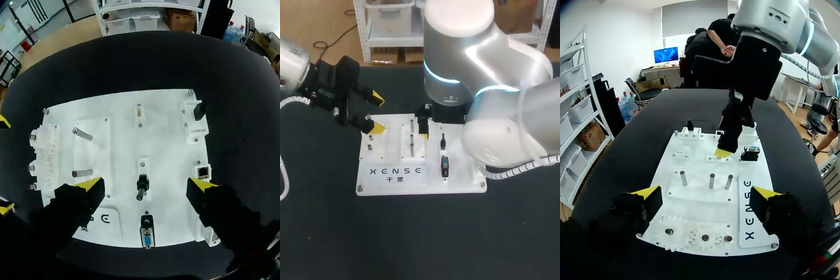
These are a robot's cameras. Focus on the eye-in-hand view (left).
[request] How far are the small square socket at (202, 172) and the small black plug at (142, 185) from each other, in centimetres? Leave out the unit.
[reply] 8
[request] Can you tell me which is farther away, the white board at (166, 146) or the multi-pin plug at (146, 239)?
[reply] white board
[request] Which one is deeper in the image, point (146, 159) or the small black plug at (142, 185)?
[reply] point (146, 159)
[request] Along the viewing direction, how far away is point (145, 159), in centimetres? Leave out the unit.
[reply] 17
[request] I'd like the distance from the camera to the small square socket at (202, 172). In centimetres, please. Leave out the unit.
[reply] 14
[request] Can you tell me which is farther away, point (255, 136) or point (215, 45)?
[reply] point (215, 45)
